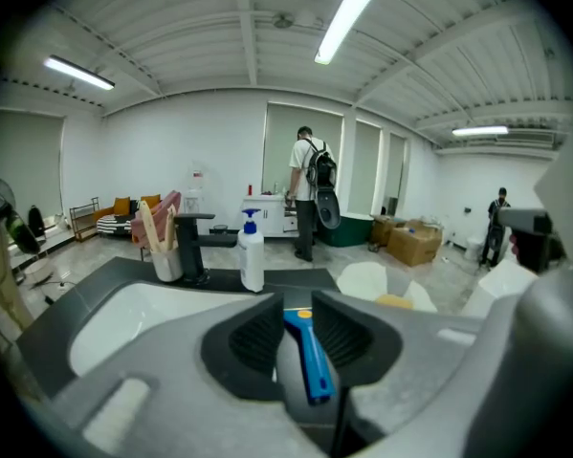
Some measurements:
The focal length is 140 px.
Looking at the person at x=311, y=190 and pixel x=345, y=176, the one further back is pixel x=345, y=176.
Relative to the camera, pixel x=279, y=244 sits at a depth of 237 cm.
The direct distance between the person at x=311, y=190 and pixel x=226, y=256 works out to 139 cm.
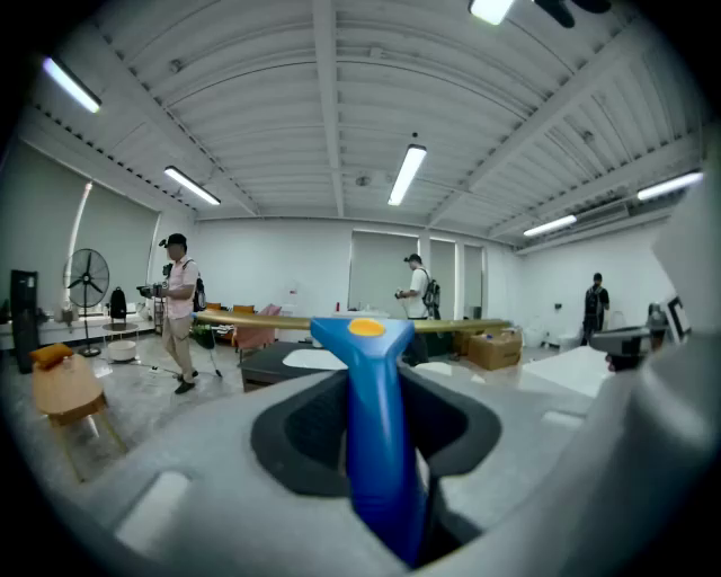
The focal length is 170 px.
Looking at pixel x=295, y=292 and pixel x=415, y=251, the one further back is pixel x=415, y=251.
Relative to the camera, pixel x=272, y=264 sits at a depth of 322 cm.
The direct distance between pixel x=222, y=179 and pixel x=415, y=251 works out to 390 cm.
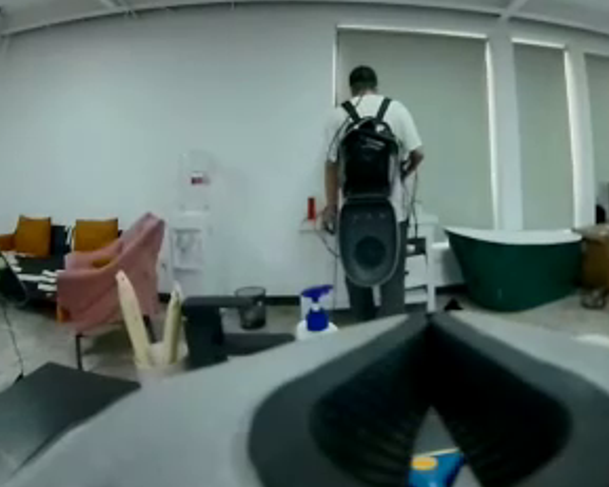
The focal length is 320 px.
Looking at pixel x=293, y=53 and pixel x=485, y=245, the one further back is pixel x=293, y=53.
Relative to the camera, pixel x=485, y=11 sits at a depth of 217 cm.
The direct distance between pixel x=466, y=142 and pixel x=504, y=222 works out to 85 cm.
